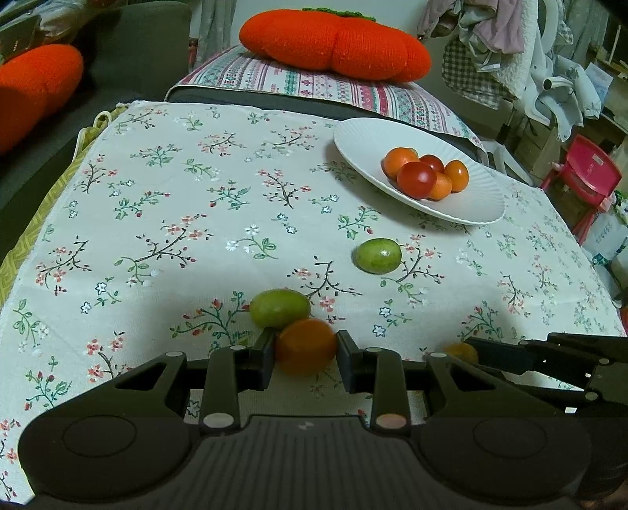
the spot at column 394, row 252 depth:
208 millimetres
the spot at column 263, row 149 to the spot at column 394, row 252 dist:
193 millimetres
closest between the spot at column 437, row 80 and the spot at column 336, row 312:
The spot at column 336, row 312
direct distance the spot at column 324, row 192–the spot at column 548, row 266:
309 millimetres
